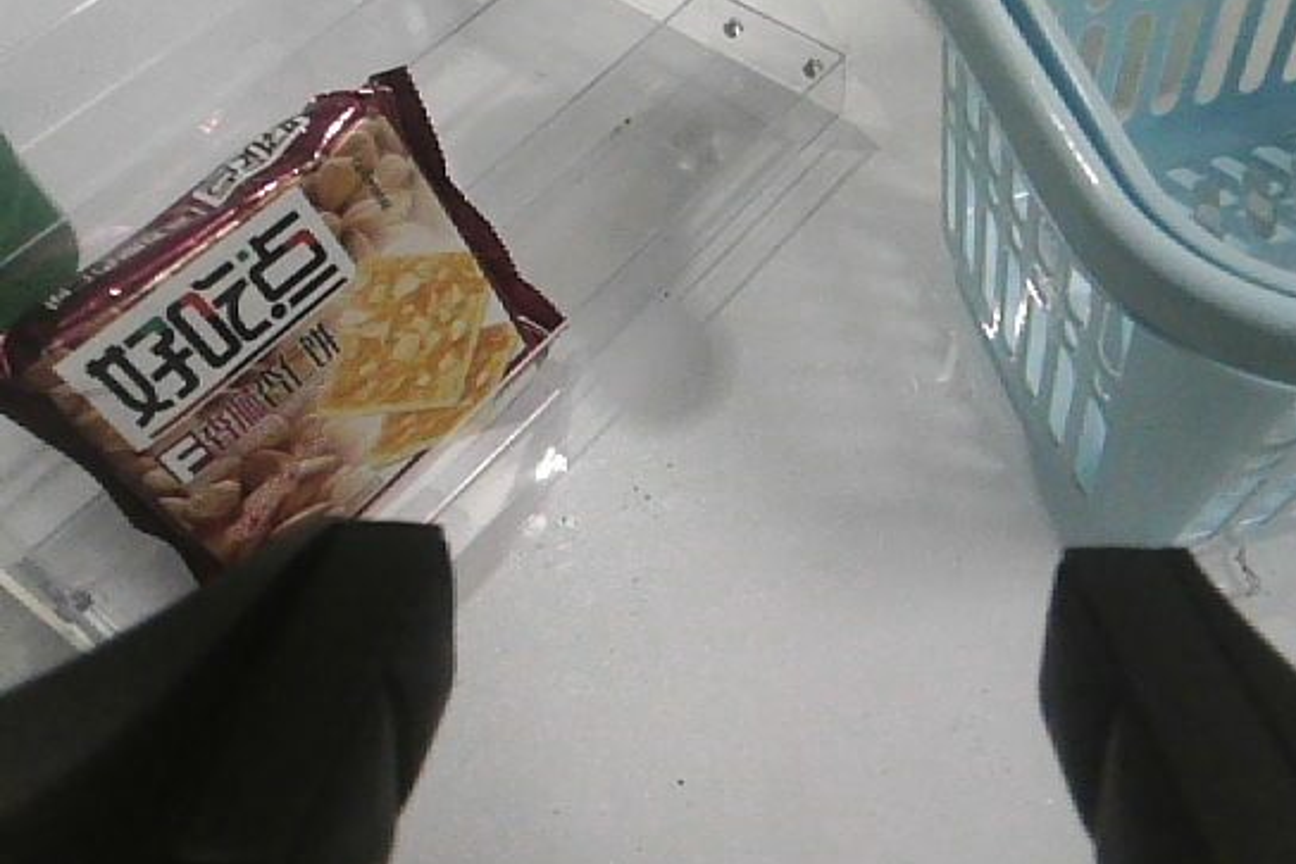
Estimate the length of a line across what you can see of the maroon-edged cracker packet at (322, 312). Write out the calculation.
True size ≈ 13.5 cm
Endpoints: (101, 482), (466, 202)
Size in the image = √((466 - 101)² + (482 - 202)²) = 460 px
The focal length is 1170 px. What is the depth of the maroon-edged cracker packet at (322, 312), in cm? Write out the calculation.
Depth = focal length × true size / size in the image = 1170 × 13.5 / 460 = 34.3 cm
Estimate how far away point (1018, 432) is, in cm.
42.5
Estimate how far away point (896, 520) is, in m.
0.406
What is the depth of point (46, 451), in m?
0.436
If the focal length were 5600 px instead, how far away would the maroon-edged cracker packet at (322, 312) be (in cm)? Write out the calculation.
Depth = focal length × true size / size in the image = 5600 × 13.5 / 460 = 164.3 cm
